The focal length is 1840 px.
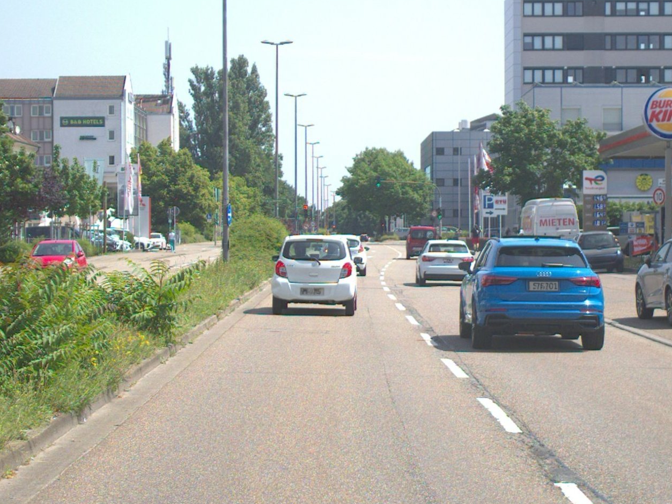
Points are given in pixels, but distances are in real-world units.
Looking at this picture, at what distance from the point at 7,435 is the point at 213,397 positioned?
579cm

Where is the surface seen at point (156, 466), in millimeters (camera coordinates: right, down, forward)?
(-1225, 1452, 12482)

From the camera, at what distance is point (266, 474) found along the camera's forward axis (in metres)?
12.2

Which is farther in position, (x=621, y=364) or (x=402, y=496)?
(x=621, y=364)

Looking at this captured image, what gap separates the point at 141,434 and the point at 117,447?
900mm

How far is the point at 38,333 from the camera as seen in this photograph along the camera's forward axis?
14.4 meters

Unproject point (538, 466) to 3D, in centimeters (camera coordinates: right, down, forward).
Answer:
(142, 149, 1290)

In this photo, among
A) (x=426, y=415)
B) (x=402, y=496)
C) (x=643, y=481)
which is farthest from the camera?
(x=426, y=415)

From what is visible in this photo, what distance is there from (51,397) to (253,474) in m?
2.52

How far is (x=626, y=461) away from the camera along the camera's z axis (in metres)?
13.2

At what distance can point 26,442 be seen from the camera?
40.5 feet

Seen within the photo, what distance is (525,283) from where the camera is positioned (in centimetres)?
2481

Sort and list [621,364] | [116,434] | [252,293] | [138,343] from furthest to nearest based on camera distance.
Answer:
1. [252,293]
2. [621,364]
3. [138,343]
4. [116,434]

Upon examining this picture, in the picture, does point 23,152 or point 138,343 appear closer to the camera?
point 138,343

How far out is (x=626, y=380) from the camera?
2066cm

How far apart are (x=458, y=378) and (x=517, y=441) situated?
20.3 ft

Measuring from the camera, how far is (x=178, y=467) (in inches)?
492

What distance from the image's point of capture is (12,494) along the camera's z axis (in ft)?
36.0

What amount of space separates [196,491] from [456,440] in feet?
11.4

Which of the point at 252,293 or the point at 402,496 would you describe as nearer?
the point at 402,496

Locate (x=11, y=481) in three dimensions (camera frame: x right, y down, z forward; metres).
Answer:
(-2.04, 1.43, 11.48)

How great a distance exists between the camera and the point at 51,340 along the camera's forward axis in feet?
48.6

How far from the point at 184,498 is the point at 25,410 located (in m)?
2.06
